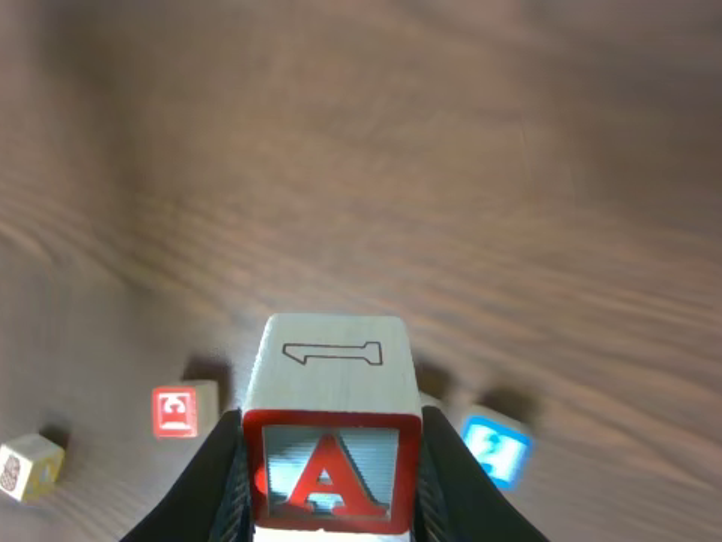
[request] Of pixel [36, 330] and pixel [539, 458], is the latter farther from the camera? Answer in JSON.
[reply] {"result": false}
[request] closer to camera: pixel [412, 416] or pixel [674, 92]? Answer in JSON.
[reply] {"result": "pixel [412, 416]"}
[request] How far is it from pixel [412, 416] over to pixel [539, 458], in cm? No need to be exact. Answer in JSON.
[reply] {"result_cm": 24}
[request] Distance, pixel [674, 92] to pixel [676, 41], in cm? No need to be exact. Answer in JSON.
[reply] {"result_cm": 3}
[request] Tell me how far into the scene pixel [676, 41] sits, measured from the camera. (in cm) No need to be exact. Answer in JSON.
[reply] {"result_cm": 28}
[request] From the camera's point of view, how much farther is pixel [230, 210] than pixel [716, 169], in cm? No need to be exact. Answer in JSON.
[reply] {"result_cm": 6}
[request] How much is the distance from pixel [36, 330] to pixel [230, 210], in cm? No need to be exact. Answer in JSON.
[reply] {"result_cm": 19}
